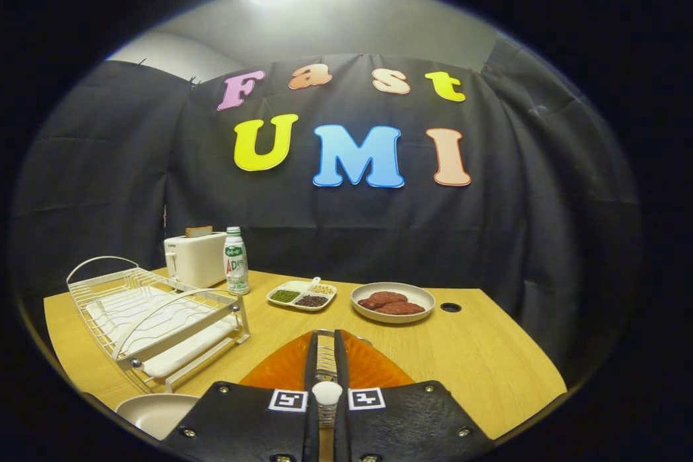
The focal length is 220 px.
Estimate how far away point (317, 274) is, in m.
0.801
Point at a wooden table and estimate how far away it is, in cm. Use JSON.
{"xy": [482, 358], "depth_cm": 22.3}
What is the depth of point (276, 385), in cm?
7.6
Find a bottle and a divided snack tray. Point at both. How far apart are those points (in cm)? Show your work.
Bottle: pixel (236, 260), depth ≈ 49.9 cm
Divided snack tray: pixel (302, 295), depth ≈ 50.9 cm
Difference across the image ≈ 18.9 cm
Depth difference = 50.9 − 49.9 = 1.0 cm
Distance = √(difference across the image² + depth difference²) = √(18.9² + 1.0²) = 18.9 cm
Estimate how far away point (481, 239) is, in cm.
67.5
